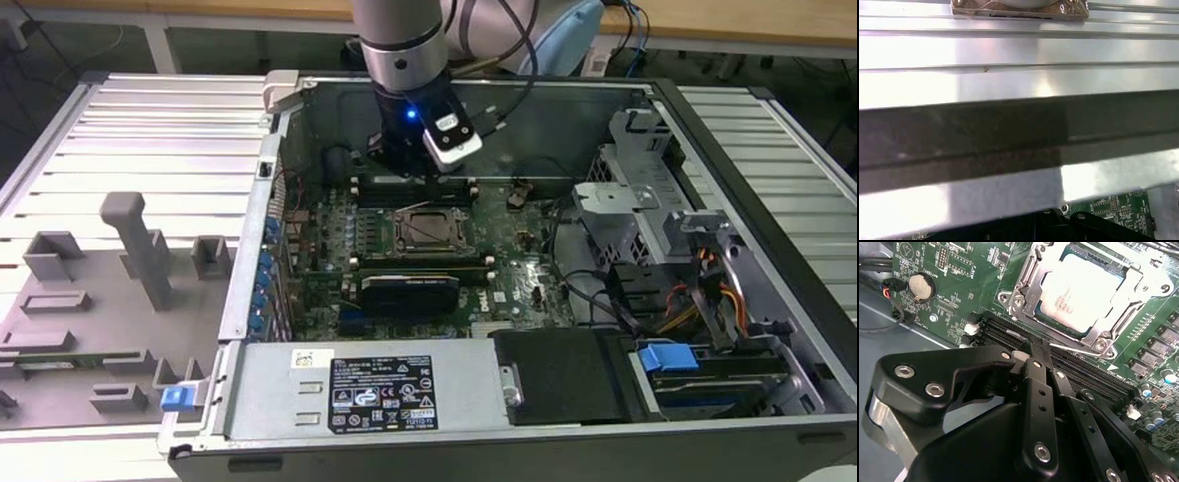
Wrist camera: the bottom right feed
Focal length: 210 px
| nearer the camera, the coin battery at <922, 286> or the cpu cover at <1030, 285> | cpu cover |
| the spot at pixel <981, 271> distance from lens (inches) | 6 |
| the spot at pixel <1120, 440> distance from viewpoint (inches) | 4 |
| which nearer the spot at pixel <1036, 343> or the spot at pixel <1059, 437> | spot at pixel <1059, 437> |
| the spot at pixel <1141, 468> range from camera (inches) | 3 |
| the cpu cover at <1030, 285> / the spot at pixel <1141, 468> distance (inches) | 5 |
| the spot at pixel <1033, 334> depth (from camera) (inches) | 7 |
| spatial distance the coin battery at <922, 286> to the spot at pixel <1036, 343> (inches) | 4 |
